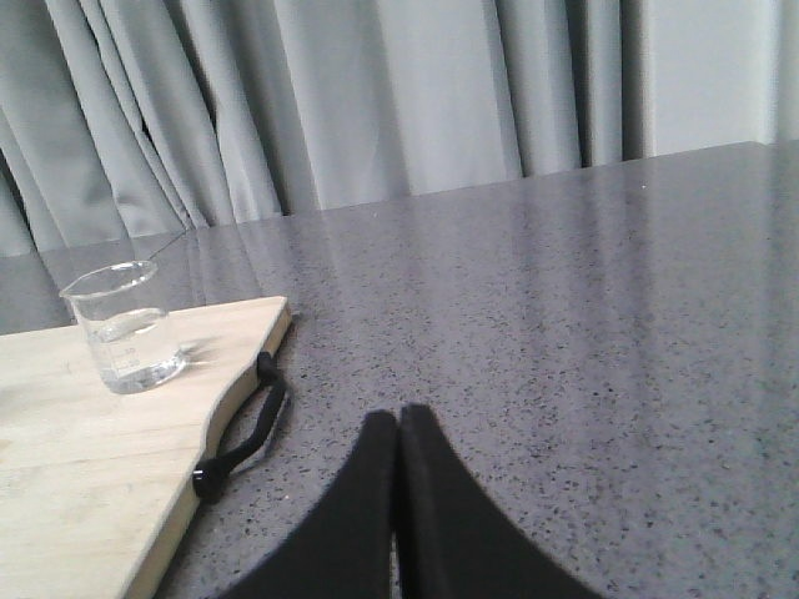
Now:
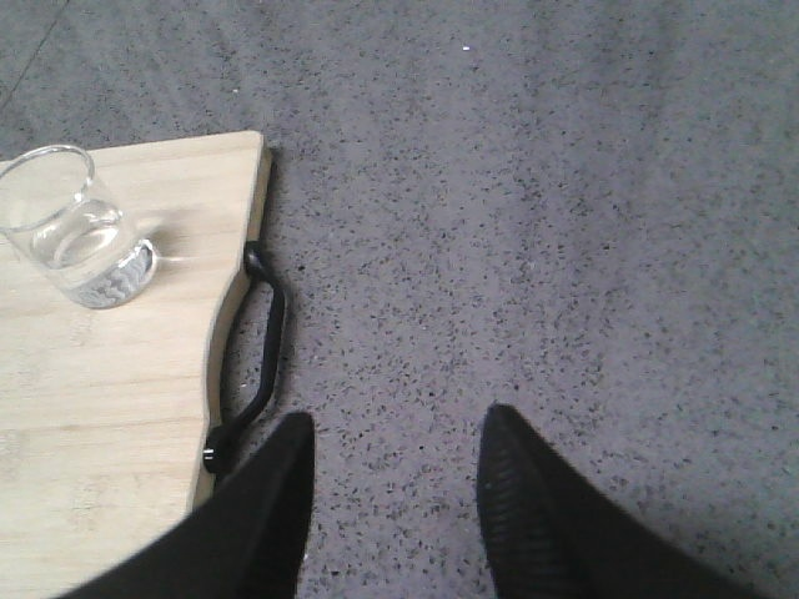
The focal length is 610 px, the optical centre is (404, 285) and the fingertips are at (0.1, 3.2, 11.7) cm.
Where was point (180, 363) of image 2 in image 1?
[187, 417]
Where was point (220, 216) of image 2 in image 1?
[242, 338]
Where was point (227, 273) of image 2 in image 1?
[241, 366]
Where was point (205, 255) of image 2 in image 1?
[224, 359]
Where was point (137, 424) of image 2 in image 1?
[139, 455]
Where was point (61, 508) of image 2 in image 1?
[56, 510]
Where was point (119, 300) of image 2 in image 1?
[145, 387]
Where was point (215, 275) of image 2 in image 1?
[230, 368]
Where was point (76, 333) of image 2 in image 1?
[104, 408]
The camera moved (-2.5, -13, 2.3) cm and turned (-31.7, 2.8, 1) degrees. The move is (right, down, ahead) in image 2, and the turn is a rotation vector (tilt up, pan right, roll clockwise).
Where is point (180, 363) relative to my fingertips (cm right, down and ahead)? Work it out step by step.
Match in image 1: (187, 417)
Lens distortion: small
Corrected for the turn = (187, 417) rotated by (31.7, -2.8, -1) degrees = (143, 73)
Disparity in y = 73 − 363 = -290 px
Pixels from centre = 73 − 285 = -212 px
Depth = (focal length × move down − pixels from centre × move ahead) ÷ disparity = (610 × (-13) − (-212) × 2.3) ÷ (-290) = (-7930 − (-487.6)) ÷ (-290) = -7442.4 ÷ (-290) = 25.7 cm
Right of the camera = (x − centre x) × depth ÷ focal length = (180 − 404) × 25.7 ÷ 610 = -9.4 cm
Down from the camera = (y − centre y) × depth ÷ focal length = (363 − 285) × 25.7 ÷ 610 = 3.3 cm
From the fingertips = (right, down, depth) − fingertips = (-9.4, 3.3, 25.7) − (0.1, 3.2, 11.7) = (-9.5, 0.1, 14.0) cm
Between the fingers? no
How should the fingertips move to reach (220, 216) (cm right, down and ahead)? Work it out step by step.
Match in image 1: (242, 338)
Lens distortion: small
Corrected for the turn = (242, 338) rotated by (31.7, -2.8, -1) degrees = (186, -21)
Disparity in y = -21 − 216 = -237 px
Pixels from centre = -21 − 285 = -306 px
Depth = (focal length × move down − pixels from centre × move ahead) ÷ disparity = (610 × (-13) − (-306) × 2.3) ÷ (-237) = (-7930 − (-703.8)) ÷ (-237) = -7226.2 ÷ (-237) = 30.5 cm
Right of the camera = (x − centre x) × depth ÷ focal length = (220 − 404) × 30.5 ÷ 610 = -9.2 cm
Down from the camera = (y − centre y) × depth ÷ focal length = (216 − 285) × 30.5 ÷ 610 = -3.5 cm
From the fingertips = (right, down, depth) − fingertips = (-9.2, -3.5, 30.5) − (0.1, 3.2, 11.7) = (-9.3, -6.7, 18.8) cm
Between the fingers? no
